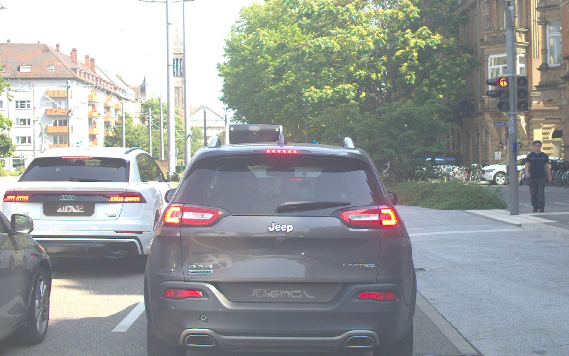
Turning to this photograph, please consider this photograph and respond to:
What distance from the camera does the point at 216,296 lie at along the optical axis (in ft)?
20.8

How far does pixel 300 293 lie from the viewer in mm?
6384

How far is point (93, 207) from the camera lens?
1255cm

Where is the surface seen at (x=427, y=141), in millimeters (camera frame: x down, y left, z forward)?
(-1160, -5214, 36496)

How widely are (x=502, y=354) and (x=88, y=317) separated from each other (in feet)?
13.3

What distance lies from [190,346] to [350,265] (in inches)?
44.4

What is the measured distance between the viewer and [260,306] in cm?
632

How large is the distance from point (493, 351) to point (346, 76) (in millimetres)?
57071

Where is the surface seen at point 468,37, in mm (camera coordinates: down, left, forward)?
(-9100, -12456, 68153)

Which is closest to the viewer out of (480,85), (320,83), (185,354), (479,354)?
(185,354)

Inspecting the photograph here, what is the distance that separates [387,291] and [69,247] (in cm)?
693

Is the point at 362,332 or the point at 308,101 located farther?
the point at 308,101

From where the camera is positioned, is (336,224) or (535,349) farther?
(535,349)

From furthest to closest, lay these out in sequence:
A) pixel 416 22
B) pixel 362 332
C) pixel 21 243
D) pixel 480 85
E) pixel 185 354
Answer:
pixel 480 85 → pixel 416 22 → pixel 21 243 → pixel 185 354 → pixel 362 332

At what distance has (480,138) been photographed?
6962 cm

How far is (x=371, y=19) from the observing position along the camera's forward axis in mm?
63533

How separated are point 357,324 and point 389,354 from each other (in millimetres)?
376

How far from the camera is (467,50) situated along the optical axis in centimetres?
7522

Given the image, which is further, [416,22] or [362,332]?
[416,22]

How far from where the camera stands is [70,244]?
12.5 metres

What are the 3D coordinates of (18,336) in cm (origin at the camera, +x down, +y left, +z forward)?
(121, 198, 763)

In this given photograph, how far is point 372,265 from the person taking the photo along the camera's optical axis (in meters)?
6.32

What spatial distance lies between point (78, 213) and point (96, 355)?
4857 mm
